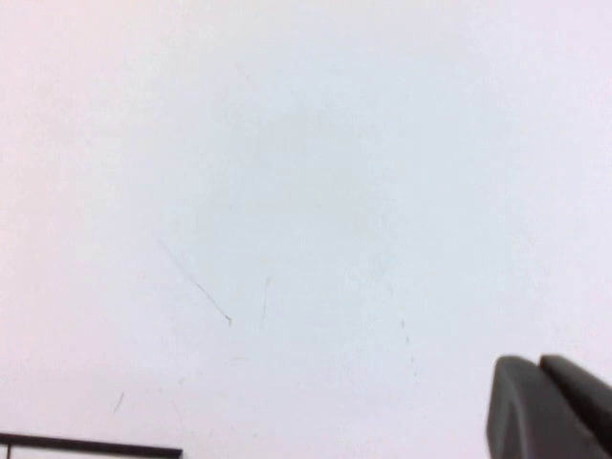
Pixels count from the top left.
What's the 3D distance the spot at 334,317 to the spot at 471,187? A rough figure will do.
Somewhere around 22 cm.
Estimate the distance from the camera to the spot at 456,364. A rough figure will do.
Estimated at 69 cm.
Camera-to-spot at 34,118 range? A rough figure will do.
Its depth is about 65 cm.
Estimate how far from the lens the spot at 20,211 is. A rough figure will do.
That's 66 cm.
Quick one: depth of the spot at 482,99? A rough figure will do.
Roughly 67 cm from the viewpoint.
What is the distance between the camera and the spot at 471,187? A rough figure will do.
Approximately 67 cm.
